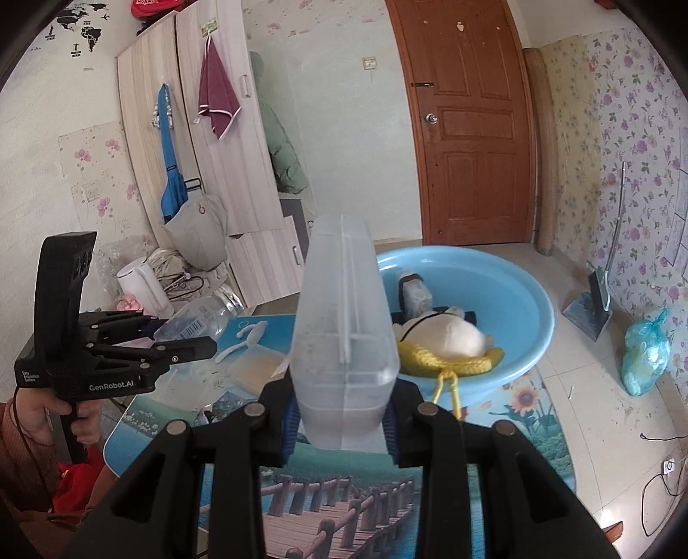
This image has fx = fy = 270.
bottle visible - True.
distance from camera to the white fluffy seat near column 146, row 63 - No white fluffy seat in view.
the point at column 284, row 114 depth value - 135.5 cm.
